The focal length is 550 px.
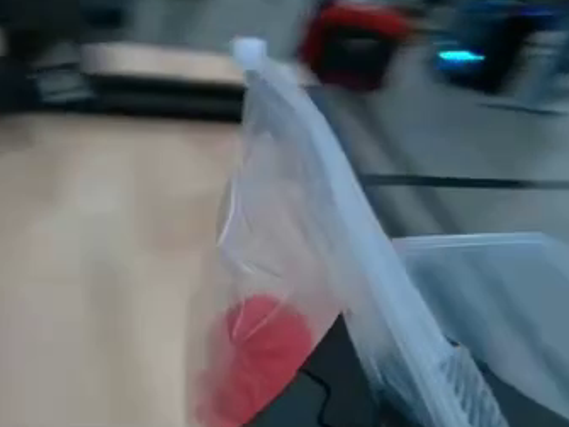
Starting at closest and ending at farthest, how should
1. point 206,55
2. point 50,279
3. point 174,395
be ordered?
point 174,395, point 50,279, point 206,55

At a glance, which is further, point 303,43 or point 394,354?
point 303,43

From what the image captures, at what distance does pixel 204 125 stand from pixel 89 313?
0.33 metres

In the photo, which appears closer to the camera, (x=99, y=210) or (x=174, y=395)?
(x=174, y=395)

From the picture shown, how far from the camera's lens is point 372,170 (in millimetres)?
2359

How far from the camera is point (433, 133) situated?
9.157 feet

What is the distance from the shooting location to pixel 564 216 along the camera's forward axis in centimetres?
250.1

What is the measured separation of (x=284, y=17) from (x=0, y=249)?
3.09 metres

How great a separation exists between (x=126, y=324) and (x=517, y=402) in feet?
1.39

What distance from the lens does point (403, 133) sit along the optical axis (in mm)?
2699

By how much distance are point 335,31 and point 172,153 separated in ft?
7.40

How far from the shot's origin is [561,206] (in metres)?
2.57

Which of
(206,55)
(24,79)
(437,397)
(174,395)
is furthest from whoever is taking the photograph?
(206,55)

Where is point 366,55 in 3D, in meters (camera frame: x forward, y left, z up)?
(2.842, -0.422, 0.807)

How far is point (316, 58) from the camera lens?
9.142 feet

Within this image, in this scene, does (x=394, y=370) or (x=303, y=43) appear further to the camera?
(x=303, y=43)

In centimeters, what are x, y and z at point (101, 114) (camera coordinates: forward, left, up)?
(66.4, 21.2, 11.4)

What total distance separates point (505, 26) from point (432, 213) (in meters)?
1.64

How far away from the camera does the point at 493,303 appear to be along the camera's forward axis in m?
0.41

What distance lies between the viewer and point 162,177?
0.61 m

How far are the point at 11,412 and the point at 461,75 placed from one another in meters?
3.48

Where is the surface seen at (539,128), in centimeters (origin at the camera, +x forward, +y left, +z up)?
(317.7, -150.6, 50.2)

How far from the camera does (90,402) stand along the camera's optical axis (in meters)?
0.39
